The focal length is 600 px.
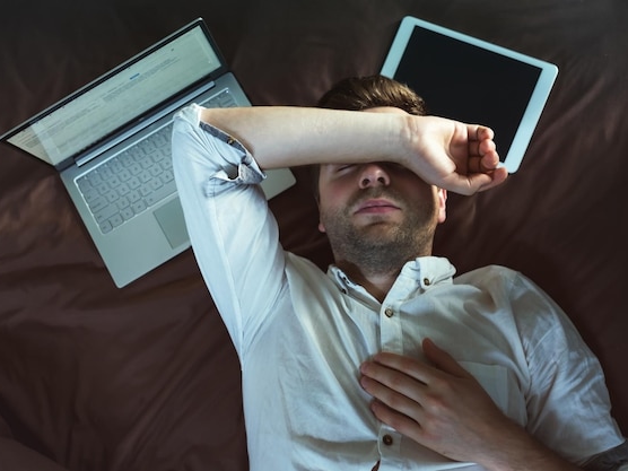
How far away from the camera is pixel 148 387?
1.10 m

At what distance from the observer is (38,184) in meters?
1.20

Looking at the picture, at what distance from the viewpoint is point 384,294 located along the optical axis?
3.33 ft

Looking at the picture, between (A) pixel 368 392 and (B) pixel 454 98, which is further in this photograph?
(B) pixel 454 98

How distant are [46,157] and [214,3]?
48 centimetres

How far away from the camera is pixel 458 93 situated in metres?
1.19

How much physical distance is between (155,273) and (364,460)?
54 cm

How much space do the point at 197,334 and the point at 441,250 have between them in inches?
19.2

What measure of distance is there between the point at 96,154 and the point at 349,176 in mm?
548

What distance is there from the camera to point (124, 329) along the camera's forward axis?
1130mm

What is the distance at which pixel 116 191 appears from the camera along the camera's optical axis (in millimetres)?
1191

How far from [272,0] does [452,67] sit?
1.36 feet

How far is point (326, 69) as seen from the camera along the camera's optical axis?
1262mm

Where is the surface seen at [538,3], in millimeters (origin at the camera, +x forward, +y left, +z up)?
(1259, -471, 486)

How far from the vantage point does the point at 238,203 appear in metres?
0.88

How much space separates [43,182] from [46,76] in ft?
0.81

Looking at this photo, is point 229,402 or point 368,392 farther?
point 229,402

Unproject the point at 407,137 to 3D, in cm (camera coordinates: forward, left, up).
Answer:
(88, -14, 14)

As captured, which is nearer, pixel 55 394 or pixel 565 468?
pixel 565 468

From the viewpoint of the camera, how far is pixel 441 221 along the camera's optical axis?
107 cm

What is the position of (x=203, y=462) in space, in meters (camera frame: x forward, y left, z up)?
(1.06, 0.19, -0.40)
